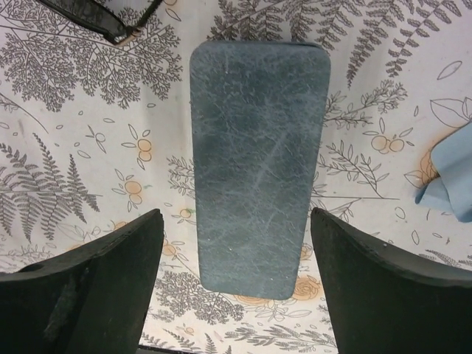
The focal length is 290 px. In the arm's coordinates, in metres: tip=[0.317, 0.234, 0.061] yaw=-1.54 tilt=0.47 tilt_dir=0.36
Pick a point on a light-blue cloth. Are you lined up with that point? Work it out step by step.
Light-blue cloth: at (448, 193)
Spot straight below the gripper: (240, 203)
Error right in the picture: about 0.121 m
Error up in the picture: about 0.001 m
Picture right, in the arm's axes = (cos(yaw), sin(yaw)) = (cos(-1.54), sin(-1.54)) = (0.031, -1.000)
Picture up, in the arm's axes = (-sin(yaw), cos(yaw)) = (1.000, 0.031)
Move = error right * picture right + error up * picture up = 0.121 * (0.031, -1.000) + 0.001 * (1.000, 0.031) = (0.005, -0.121) m
Goal = tip + move = (0.317, 0.234) + (0.005, -0.121) = (0.322, 0.113) m
Distance to move = sqrt(0.005^2 + (-0.121)^2) = 0.121 m
Lined up (within 0.02 m)? 0.121 >= 0.02, so no
